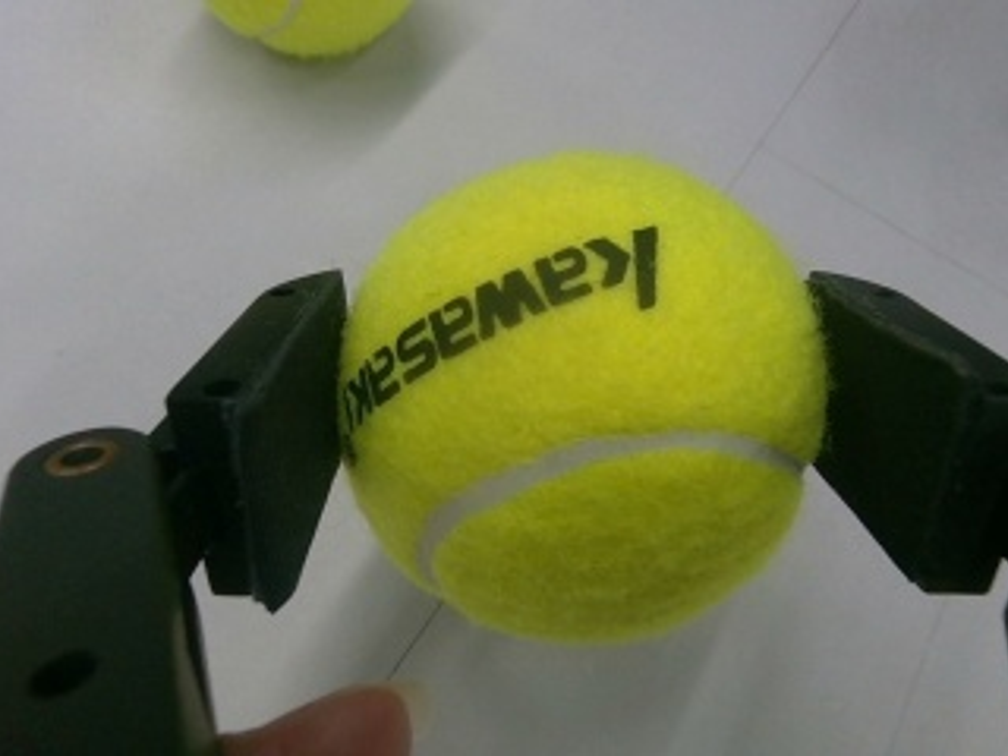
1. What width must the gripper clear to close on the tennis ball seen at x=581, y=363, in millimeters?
66 millimeters
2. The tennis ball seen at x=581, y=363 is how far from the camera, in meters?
0.078 meters
